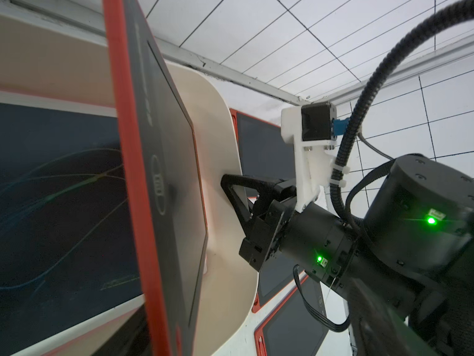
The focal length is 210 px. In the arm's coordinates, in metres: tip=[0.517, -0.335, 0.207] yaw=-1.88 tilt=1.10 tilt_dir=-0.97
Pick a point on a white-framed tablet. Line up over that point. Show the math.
White-framed tablet: at (31, 193)
Spot straight below the gripper: (123, 264)
Gap right in the image ~ -0.071 m
Gap up in the image ~ 0.051 m
Image right, in the arm's axes = (cos(yaw), sin(yaw)) = (cos(-1.88), sin(-1.88)) = (-0.304, -0.953)
Image up, in the arm's axes = (-sin(yaw), cos(yaw)) = (0.953, -0.304)
Move = gap right * image right + gap up * image up = -0.071 * (-0.304, -0.953) + 0.051 * (0.953, -0.304) = (0.070, 0.052) m
New position = tip + move = (0.517, -0.335) + (0.070, 0.052) = (0.587, -0.283) m
Length of the move = sqrt(0.070**2 + 0.052**2) = 0.087 m
Already lined up (within 0.02 m)? 0.087 >= 0.02, so no
